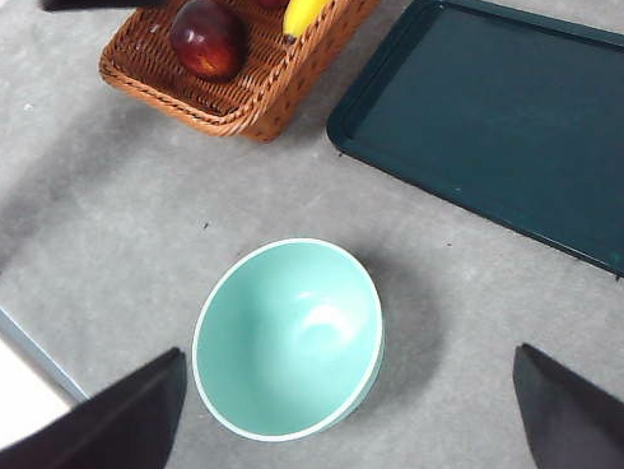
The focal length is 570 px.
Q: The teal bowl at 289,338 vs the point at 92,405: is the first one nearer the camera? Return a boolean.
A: false
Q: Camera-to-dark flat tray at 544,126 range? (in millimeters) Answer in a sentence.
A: The dark flat tray at 544,126 appears at a camera distance of 386 mm.
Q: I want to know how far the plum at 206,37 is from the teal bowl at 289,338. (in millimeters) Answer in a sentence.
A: Measured point to point, the plum at 206,37 and the teal bowl at 289,338 are 261 mm apart.
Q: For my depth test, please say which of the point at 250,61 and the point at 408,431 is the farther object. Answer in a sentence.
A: Checking the point at 250,61 against the point at 408,431, the farther from the camera turns out to be the point at 250,61.
